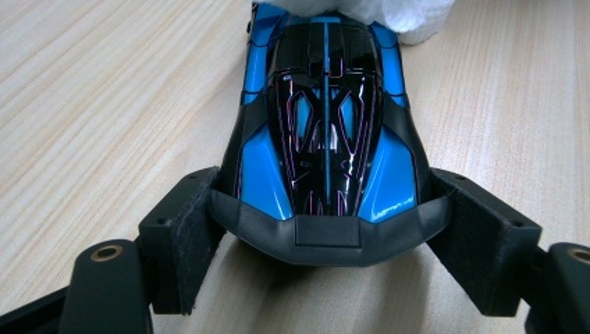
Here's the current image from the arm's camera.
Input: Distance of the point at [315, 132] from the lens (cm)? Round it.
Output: 8
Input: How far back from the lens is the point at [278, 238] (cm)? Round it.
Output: 7
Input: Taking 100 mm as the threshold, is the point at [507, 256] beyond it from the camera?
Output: Nope
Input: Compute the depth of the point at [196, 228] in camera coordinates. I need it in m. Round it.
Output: 0.07
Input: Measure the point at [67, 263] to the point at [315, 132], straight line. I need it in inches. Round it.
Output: 4
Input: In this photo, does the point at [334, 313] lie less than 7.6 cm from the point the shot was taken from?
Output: Nope
